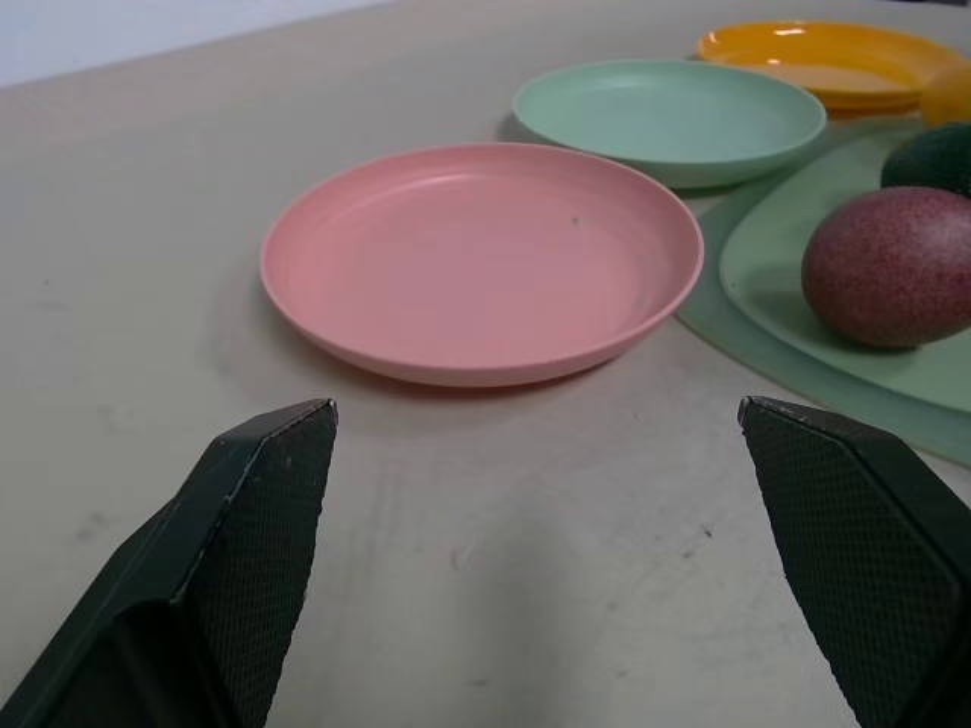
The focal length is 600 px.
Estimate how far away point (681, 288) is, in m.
0.22
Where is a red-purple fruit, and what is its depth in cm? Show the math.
Position in the image: (888, 258)
Edges: (886, 188), (886, 346)
Apparent size = 346 − 188 = 158 px
Physical size ≈ 5.5 cm
Distance from the camera = focal length × physical size / apparent size = 600 × 5.5 / 158 = 20.9 cm
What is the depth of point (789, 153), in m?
0.32
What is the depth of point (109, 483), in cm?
19.1
